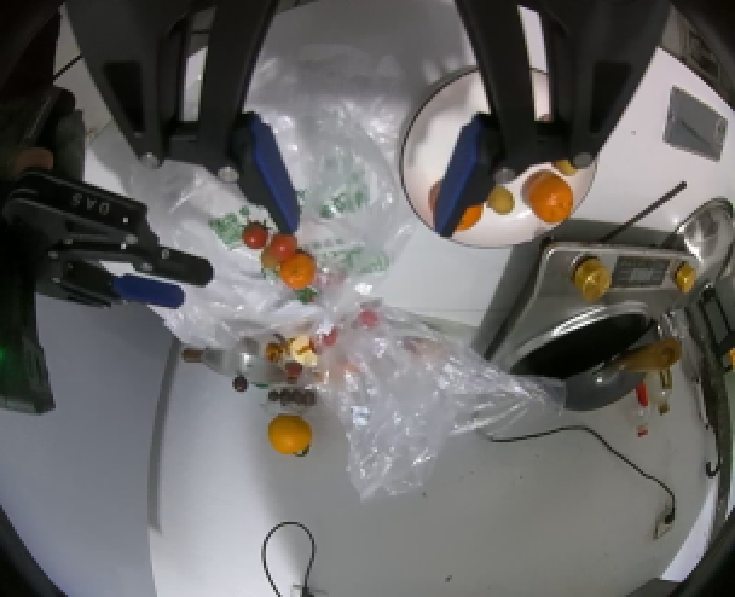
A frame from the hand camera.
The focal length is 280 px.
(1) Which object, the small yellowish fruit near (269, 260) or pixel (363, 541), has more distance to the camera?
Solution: pixel (363, 541)
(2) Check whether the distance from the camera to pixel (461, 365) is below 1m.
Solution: yes
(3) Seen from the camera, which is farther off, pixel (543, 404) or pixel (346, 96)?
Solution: pixel (543, 404)
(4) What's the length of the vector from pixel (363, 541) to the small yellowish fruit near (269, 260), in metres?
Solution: 0.632
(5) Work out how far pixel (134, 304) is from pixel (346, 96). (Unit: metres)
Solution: 0.683
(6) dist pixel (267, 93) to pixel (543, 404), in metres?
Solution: 0.519
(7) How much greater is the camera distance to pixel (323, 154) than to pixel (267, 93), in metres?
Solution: 0.050
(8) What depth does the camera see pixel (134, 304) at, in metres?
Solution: 0.517
